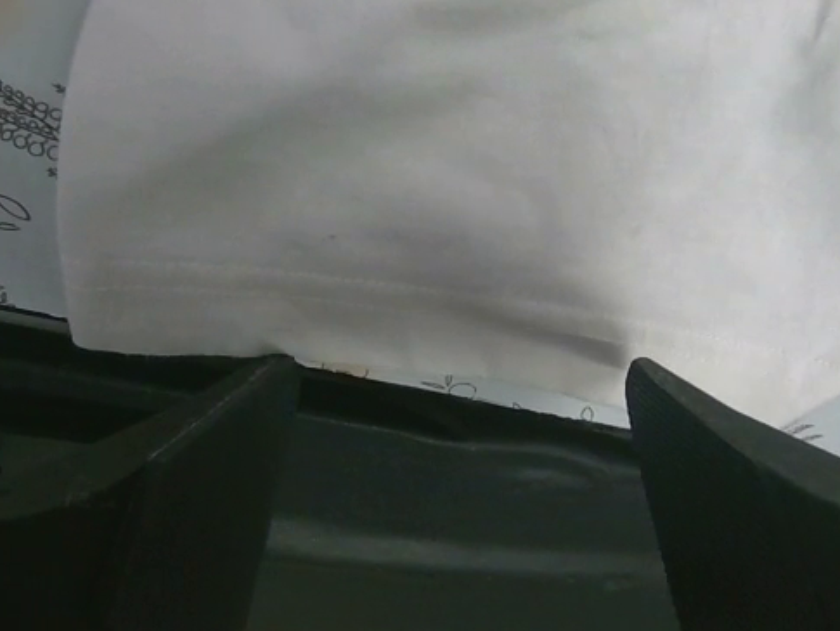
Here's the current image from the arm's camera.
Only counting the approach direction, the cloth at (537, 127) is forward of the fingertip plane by 1.7 cm.
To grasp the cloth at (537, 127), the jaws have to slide right.
